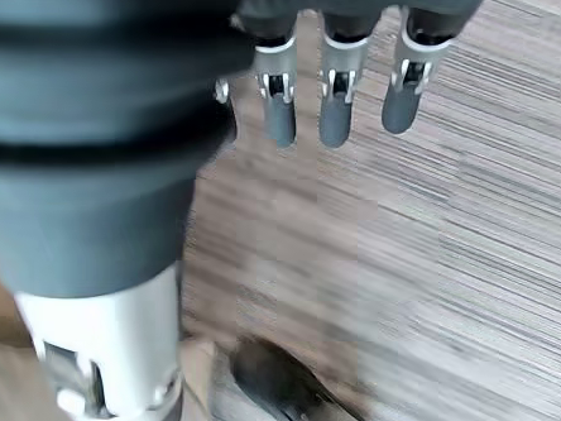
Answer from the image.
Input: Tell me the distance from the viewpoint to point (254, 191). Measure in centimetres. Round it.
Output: 58
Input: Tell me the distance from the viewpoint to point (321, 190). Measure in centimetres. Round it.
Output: 58
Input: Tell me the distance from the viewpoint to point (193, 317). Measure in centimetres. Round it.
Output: 53
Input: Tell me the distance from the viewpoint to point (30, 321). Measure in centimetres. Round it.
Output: 7
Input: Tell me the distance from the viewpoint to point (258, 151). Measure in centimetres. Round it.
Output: 60
